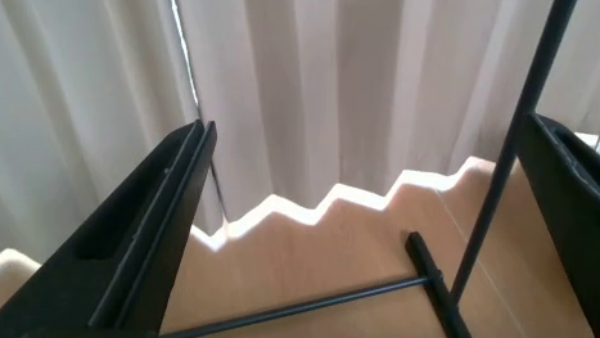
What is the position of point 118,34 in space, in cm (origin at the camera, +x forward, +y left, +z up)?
(73.0, 30.7, 23.1)

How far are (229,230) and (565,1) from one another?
861mm

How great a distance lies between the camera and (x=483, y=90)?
97.9 centimetres

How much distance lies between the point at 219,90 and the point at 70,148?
303mm

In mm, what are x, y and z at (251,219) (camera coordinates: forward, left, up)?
(1090, 121, -125)

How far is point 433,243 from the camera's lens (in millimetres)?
1020

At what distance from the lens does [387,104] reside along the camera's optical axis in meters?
0.928

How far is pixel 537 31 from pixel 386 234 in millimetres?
594

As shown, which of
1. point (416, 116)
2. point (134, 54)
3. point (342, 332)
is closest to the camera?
point (134, 54)

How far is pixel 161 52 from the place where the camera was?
0.718 m

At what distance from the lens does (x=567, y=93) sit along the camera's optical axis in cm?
104.4

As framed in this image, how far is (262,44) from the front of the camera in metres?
0.803

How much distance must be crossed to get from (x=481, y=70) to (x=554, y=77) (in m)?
0.242

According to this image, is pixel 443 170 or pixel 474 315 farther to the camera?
pixel 443 170

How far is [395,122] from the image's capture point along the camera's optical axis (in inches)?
38.43

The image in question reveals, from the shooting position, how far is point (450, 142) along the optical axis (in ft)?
3.477

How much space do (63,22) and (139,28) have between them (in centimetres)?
11.2

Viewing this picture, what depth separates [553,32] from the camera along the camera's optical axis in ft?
1.401

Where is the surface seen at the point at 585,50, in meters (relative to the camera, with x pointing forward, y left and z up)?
(0.953, -0.696, 0.288)

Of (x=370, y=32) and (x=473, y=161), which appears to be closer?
(x=370, y=32)

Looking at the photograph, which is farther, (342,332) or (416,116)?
(416,116)

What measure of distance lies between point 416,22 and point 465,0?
0.108 metres

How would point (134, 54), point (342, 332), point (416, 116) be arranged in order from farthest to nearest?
point (416, 116)
point (342, 332)
point (134, 54)
